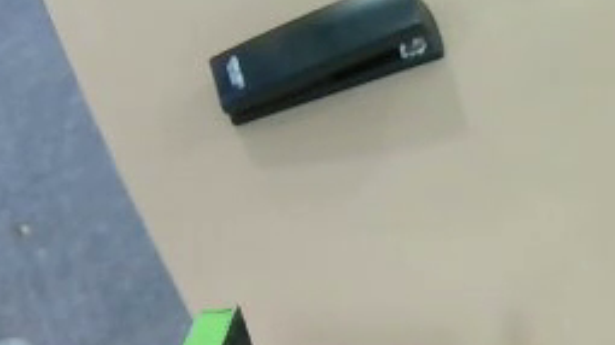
The true length of the stapler, not its pixel size, is 11.5 cm.
The image puts the stapler at a depth of 43.0 cm.
